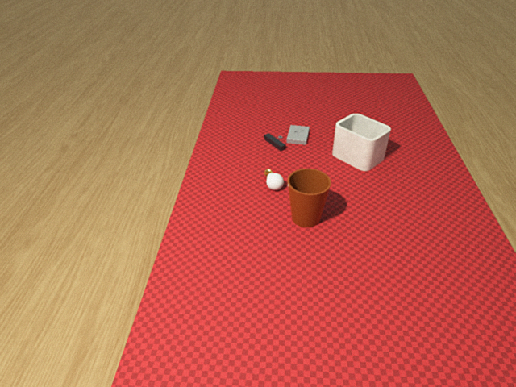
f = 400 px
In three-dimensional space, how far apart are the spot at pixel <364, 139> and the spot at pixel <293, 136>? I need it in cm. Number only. 19.6
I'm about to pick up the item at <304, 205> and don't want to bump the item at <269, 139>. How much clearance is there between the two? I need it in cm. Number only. 20.4
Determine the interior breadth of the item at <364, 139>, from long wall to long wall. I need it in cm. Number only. 7.0
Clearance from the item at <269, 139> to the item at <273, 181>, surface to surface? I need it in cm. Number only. 10.5
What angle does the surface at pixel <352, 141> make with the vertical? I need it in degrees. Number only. 0
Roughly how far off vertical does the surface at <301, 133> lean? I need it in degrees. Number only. 89
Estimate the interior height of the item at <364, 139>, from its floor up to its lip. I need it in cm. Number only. 7.3
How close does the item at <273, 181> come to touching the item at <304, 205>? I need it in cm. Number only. 6.0
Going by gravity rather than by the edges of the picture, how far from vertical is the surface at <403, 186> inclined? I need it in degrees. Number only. 90
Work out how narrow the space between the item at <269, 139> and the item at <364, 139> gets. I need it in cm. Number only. 11.0
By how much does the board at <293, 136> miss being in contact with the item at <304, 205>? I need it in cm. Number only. 23.0
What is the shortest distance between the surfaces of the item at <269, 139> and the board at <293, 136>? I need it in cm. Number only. 2.0
